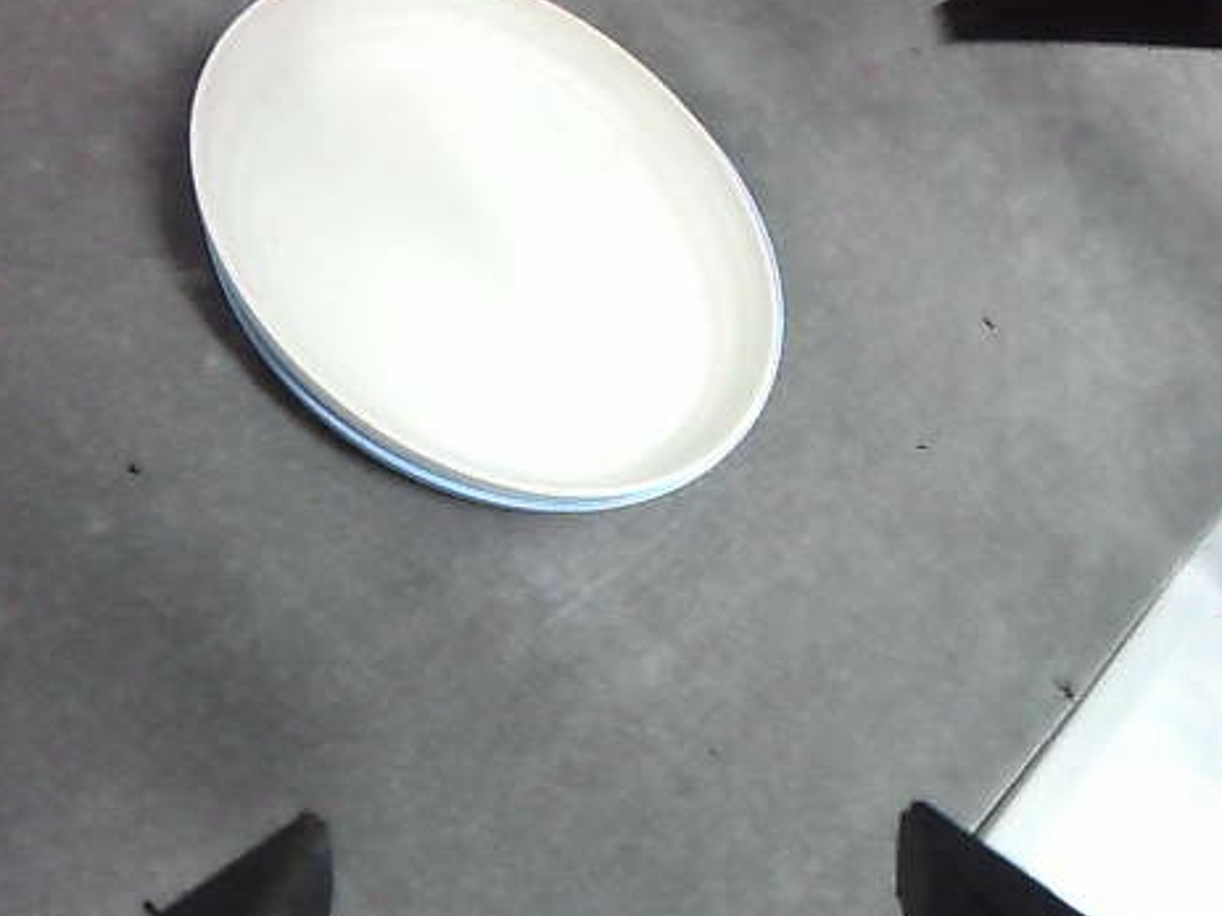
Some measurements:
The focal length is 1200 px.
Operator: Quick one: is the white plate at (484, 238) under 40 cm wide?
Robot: yes
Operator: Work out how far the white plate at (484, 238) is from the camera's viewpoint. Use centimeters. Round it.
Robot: 42 cm
